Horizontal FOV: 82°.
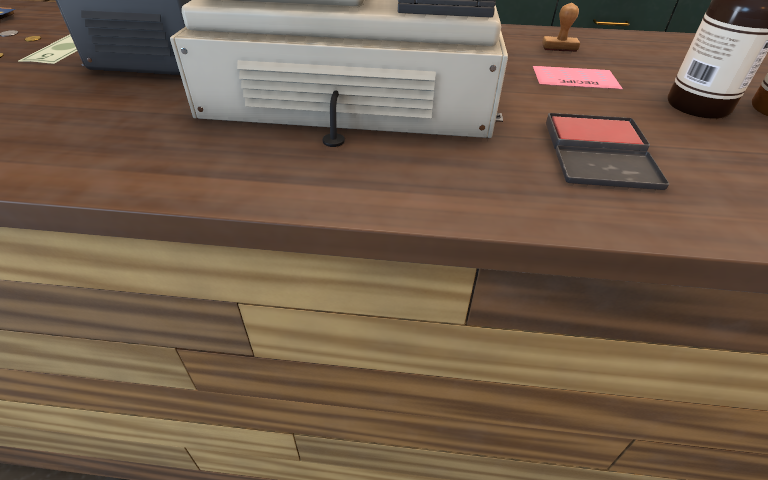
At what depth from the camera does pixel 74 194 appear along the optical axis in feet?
1.54

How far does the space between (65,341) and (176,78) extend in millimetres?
443

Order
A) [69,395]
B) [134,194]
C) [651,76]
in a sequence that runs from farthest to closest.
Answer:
[69,395]
[651,76]
[134,194]

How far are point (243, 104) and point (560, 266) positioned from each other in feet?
1.42

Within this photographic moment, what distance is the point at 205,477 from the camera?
3.362ft

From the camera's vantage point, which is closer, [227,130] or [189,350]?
[227,130]

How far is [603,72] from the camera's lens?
737 mm

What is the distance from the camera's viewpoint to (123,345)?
0.67 m

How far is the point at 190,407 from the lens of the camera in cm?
79.2

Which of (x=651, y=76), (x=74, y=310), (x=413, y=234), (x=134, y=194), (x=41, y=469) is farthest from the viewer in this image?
(x=41, y=469)

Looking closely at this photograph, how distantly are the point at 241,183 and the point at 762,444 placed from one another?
829 mm

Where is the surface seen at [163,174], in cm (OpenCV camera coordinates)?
(-24.8, -7.4, 50.0)

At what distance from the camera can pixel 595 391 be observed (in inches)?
24.26

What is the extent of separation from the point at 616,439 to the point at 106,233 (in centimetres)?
77.4

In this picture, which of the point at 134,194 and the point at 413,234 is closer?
the point at 413,234

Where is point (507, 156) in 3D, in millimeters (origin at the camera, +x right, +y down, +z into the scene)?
(150, -102, 540)

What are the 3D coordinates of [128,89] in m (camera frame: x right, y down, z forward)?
(-0.383, -0.226, 0.665)

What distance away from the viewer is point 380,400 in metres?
0.70

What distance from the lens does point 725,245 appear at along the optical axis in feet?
1.39

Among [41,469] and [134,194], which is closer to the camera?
[134,194]

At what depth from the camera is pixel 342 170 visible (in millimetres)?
511

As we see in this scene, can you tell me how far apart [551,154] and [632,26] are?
1.91 meters

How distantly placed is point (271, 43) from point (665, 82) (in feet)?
2.03
